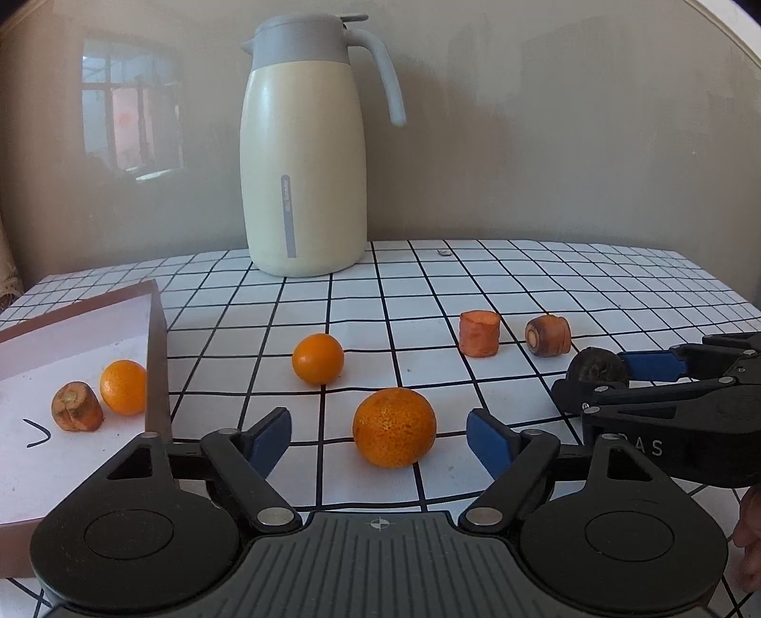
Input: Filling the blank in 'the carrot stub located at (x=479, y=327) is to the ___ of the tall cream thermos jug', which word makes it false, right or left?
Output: Left.
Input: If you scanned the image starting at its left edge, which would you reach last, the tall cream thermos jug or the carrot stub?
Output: The carrot stub.
